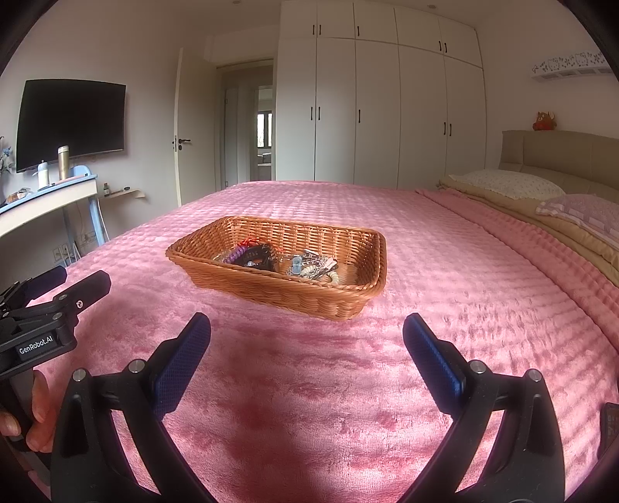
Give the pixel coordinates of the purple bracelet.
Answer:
(235,255)

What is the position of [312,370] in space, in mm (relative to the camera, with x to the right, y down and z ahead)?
(4, 107, 197)

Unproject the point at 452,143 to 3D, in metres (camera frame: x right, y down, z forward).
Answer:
(1.358, -1.018, 1.782)

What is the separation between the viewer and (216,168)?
2805 mm

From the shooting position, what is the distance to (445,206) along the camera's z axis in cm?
94.2

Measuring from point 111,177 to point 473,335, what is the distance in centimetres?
210.2

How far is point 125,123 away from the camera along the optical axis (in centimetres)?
125.8

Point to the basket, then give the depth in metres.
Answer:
(285, 296), 0.265 metres

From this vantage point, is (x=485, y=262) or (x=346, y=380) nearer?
(x=346, y=380)

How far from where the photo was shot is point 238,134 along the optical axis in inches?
138.05

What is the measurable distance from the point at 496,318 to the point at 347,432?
0.26 metres

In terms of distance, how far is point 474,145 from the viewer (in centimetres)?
174.3

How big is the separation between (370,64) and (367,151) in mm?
857

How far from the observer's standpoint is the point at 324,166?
6.662 ft

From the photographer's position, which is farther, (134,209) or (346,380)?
(134,209)

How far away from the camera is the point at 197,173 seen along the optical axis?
233.5 centimetres

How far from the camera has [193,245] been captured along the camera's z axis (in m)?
0.34

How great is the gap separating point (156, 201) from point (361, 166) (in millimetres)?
1884

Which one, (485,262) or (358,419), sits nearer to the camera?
(358,419)
